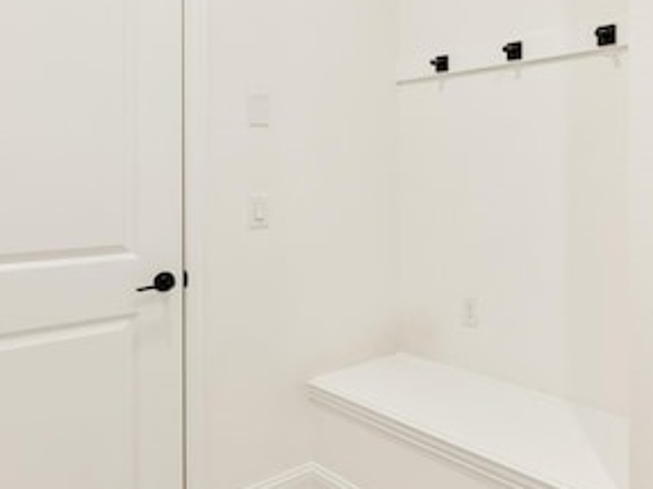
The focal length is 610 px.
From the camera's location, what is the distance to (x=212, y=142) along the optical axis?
2364mm

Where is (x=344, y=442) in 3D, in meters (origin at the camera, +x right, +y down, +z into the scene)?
(0.11, 0.75, 2.53)

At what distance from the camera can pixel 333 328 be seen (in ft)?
9.00

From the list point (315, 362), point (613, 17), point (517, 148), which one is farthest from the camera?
point (315, 362)

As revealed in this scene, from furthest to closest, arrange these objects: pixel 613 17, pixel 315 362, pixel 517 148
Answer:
pixel 315 362, pixel 517 148, pixel 613 17

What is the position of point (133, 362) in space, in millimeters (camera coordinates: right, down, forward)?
(-587, 367, 2310)

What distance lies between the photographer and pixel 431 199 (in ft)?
8.91

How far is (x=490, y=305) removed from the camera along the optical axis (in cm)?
248

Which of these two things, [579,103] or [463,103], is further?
[463,103]

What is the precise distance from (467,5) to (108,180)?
4.91 feet

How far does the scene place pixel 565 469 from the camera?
173 cm

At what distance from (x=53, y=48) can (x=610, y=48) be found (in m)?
1.78

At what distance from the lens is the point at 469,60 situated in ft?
7.93

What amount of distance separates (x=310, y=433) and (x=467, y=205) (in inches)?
44.4

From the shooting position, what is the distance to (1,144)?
6.71 ft

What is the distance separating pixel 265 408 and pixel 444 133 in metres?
1.32

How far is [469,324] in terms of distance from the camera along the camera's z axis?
258cm

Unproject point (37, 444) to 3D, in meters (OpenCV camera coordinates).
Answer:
(-0.80, 0.57, 2.19)

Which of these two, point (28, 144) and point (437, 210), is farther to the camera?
point (437, 210)

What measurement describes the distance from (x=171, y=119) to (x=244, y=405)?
1.10 m

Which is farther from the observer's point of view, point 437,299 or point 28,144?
point 437,299

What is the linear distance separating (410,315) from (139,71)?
1520 mm

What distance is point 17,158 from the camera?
2.07 meters
